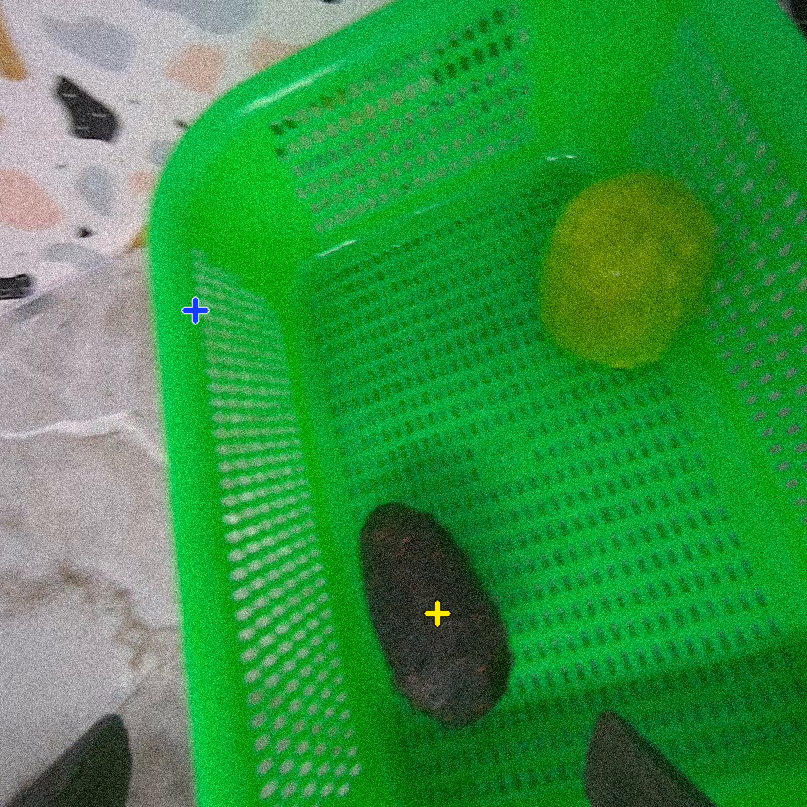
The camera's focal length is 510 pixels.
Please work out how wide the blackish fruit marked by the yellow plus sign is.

4.8 cm

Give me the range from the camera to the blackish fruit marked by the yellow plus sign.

20.3 cm

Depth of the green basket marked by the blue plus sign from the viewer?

24.0 cm

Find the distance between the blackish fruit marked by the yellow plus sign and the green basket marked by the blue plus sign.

16.6 cm

